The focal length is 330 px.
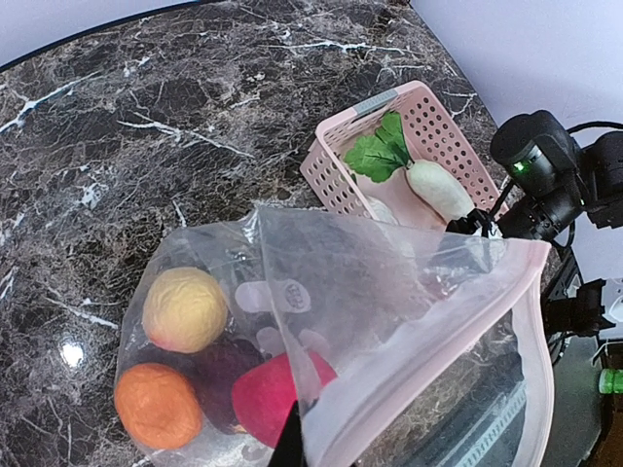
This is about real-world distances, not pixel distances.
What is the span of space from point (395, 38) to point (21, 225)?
0.660m

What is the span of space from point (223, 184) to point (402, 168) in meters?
0.248

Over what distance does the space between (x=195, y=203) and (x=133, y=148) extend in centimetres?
9.9

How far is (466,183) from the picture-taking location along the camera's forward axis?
43.3cm

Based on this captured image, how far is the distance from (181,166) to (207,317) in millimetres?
180

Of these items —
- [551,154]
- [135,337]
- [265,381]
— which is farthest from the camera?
[135,337]

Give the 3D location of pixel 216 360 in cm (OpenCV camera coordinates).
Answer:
(-7.9, 11.4, 28.3)

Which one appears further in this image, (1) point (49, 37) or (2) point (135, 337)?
(1) point (49, 37)

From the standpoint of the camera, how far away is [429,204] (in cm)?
44.8

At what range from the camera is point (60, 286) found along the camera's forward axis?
0.276 metres

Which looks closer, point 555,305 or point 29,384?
point 29,384

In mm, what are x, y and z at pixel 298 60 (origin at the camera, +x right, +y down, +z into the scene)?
(-7, -255, 444)

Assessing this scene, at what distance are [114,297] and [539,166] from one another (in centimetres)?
42.0

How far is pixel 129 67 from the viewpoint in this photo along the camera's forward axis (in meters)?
0.353

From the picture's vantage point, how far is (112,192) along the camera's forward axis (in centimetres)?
31.7

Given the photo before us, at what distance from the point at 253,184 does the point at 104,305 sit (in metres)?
0.210

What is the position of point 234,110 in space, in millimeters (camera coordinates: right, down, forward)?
(-86, -155, 389)

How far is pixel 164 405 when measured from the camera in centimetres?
23.9

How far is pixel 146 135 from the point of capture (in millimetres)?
344

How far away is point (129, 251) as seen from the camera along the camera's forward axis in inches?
12.24

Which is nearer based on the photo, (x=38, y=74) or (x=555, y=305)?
(x=38, y=74)

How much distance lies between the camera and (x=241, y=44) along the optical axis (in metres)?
0.418

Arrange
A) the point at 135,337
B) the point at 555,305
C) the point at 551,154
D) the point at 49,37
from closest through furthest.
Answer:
the point at 551,154 < the point at 135,337 < the point at 49,37 < the point at 555,305
